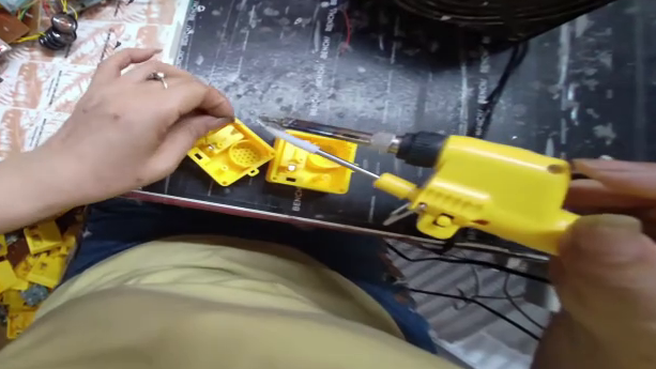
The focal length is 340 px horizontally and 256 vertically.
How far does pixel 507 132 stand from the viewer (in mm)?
295

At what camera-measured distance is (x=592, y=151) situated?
1.021 feet

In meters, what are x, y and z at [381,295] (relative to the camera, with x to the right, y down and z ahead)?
(0.040, 0.141, 0.430)

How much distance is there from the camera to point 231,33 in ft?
0.78

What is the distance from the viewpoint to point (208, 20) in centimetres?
23.4

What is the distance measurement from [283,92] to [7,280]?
18.15 inches

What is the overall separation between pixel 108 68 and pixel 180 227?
1.134ft

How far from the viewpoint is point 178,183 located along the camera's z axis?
0.23 meters

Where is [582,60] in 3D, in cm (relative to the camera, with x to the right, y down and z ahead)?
(15.3, -11.4, 31.6)

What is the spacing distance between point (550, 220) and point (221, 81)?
184 millimetres

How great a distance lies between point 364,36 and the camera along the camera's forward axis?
0.887 ft

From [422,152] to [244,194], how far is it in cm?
11.2

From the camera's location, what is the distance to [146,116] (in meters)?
0.13

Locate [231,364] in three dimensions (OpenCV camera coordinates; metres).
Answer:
(-0.043, 0.107, 0.172)

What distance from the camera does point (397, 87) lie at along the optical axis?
0.27m

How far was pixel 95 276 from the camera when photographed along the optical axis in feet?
0.93
